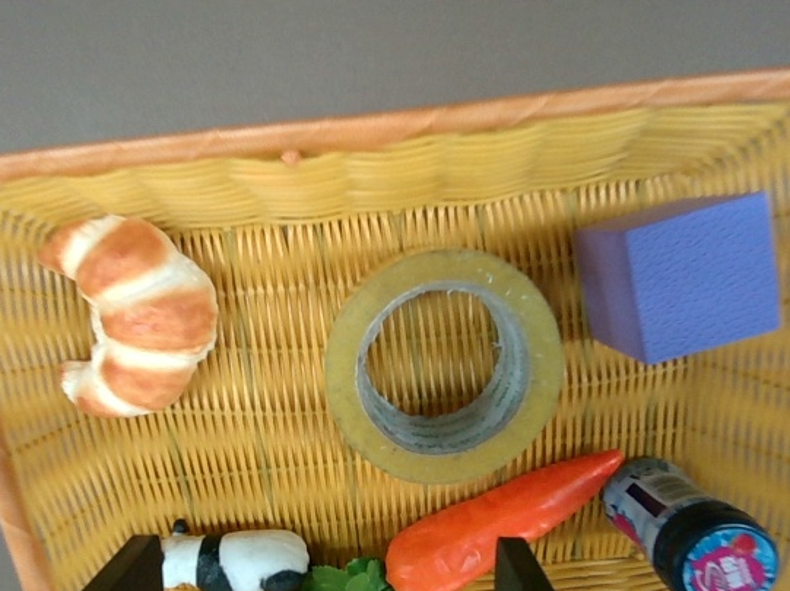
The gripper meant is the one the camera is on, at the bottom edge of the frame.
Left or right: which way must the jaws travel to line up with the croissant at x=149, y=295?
Left

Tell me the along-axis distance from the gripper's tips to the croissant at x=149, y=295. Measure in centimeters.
9.7 centimeters

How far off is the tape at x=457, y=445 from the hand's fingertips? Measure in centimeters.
12.6 centimeters

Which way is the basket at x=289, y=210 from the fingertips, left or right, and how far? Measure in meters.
0.027 meters left

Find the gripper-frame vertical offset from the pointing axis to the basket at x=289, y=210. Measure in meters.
0.124 meters up

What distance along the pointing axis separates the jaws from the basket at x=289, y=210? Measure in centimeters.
13.0 centimeters

